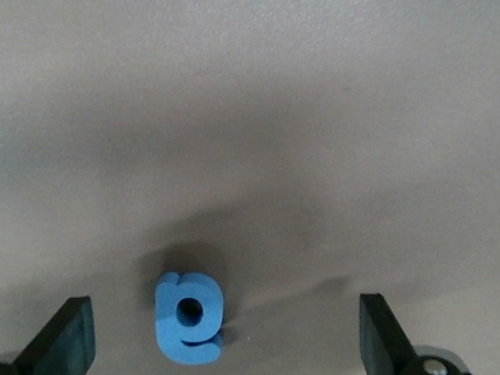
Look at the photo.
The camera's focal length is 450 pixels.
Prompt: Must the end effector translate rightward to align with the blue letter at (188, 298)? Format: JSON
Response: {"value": false}

